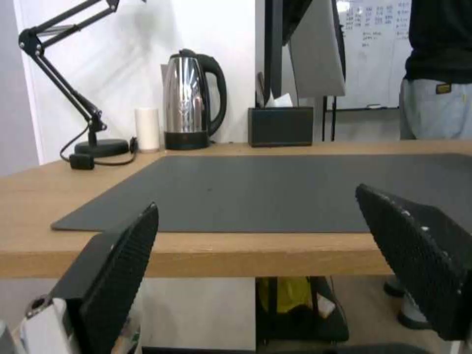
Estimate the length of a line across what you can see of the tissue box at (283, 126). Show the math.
Real size ≈ 20.5 cm
Edges: (248, 127), (313, 126)
Size in the image = √((313 − 248)² + (127 − 126)²) = 65 px
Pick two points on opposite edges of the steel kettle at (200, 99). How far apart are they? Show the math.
Real size ≈ 19.8 cm
Edges: (163, 99), (226, 99)
Size in the image = 226 − 163 = 63 px
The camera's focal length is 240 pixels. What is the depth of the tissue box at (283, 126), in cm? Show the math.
Depth = focal length × real size / size in the image = 240 × 20.5 / 65 = 75.7 cm
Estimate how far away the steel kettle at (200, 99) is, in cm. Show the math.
Depth = focal length × real size / size in the image = 240 × 19.8 / 63 = 75.4 cm
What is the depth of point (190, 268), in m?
0.213
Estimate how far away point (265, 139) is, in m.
0.751
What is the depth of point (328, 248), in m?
0.210
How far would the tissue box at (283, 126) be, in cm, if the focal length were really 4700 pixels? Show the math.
Depth = focal length × real size / size in the image = 4700 × 20.5 / 65 = 1482.3 cm
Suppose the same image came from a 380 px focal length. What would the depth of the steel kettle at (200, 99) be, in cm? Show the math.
Depth = focal length × real size / size in the image = 380 × 19.8 / 63 = 119.4 cm
